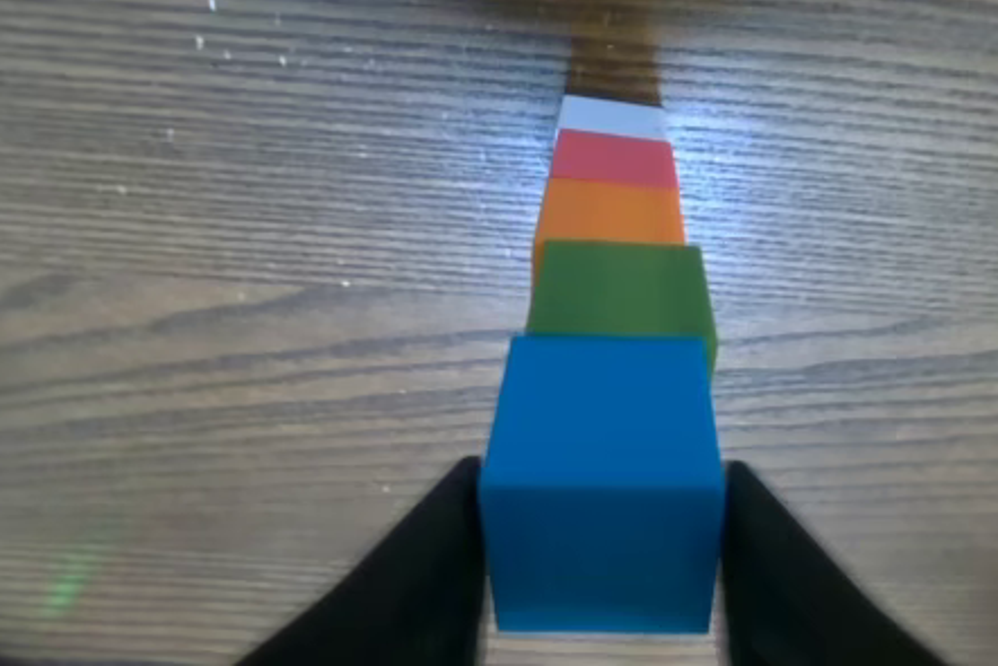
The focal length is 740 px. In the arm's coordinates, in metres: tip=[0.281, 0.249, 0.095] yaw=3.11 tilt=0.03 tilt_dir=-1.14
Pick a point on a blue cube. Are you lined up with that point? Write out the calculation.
Blue cube: pixel (599, 488)
Spot straight below the gripper: (606, 494)
Error right in the picture ~ -0.001 m
Error up in the picture ~ 0.016 m
Picture right, in the arm's axes = (cos(yaw), sin(yaw)) = (cos(3.11), sin(3.11)) = (-1.000, 0.032)
Picture up, in the arm's axes = (-sin(yaw), cos(yaw)) = (-0.032, -1.000)
Move = error right * picture right + error up * picture up = -0.001 * (-1.000, 0.032) + 0.016 * (-0.032, -1.000) = (0.000, -0.016) m
Target = tip + move = (0.281, 0.249) + (0.000, -0.016) = (0.281, 0.233) m
Distance to move = sqrt(0.000**2 + (-0.016)**2) = 0.016 m
Lined up (within 0.02 m)? 0.016 < 0.02, so yes
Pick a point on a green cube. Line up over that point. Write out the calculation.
Green cube: pixel (619, 290)
Spot straight below the gripper: (606, 494)
Error right in the picture ~ 0.000 m
Error up in the picture ~ 0.021 m
Picture right, in the arm's axes = (cos(yaw), sin(yaw)) = (cos(3.11), sin(3.11)) = (-1.000, 0.032)
Picture up, in the arm's axes = (-sin(yaw), cos(yaw)) = (-0.032, -1.000)
Move = error right * picture right + error up * picture up = 0.000 * (-1.000, 0.032) + 0.021 * (-0.032, -1.000) = (-0.001, -0.021) m
Target = tip + move = (0.281, 0.249) + (-0.001, -0.021) = (0.280, 0.228) m
Distance to move = sqrt((-0.001)**2 + (-0.021)**2) = 0.021 m
Lined up before moving (within 0.02 m)? 0.021 >= 0.02, so no
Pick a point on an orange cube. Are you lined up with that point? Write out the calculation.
Orange cube: pixel (594, 211)
Spot straight below the gripper: (606, 494)
Error right in the picture ~ -0.004 m
Error up in the picture ~ 0.022 m
Picture right, in the arm's axes = (cos(yaw), sin(yaw)) = (cos(3.11), sin(3.11)) = (-1.000, 0.032)
Picture up, in the arm's axes = (-sin(yaw), cos(yaw)) = (-0.032, -1.000)
Move = error right * picture right + error up * picture up = -0.004 * (-1.000, 0.032) + 0.022 * (-0.032, -1.000) = (0.003, -0.022) m
Target = tip + move = (0.281, 0.249) + (0.003, -0.022) = (0.284, 0.227) m
Distance to move = sqrt(0.003**2 + (-0.022)**2) = 0.022 m
Lined up (within 0.02 m)? 0.022 >= 0.02, so no
